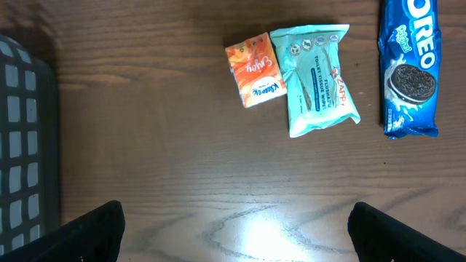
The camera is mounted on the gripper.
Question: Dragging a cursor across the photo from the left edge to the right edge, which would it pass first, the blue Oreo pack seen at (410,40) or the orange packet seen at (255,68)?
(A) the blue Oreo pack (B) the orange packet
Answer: (B) the orange packet

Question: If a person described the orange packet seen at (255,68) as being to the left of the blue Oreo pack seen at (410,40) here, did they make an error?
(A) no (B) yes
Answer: (A) no

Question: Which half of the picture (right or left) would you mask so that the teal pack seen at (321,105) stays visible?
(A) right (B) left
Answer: (B) left

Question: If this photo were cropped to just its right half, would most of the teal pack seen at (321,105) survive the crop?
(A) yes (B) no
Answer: (A) yes

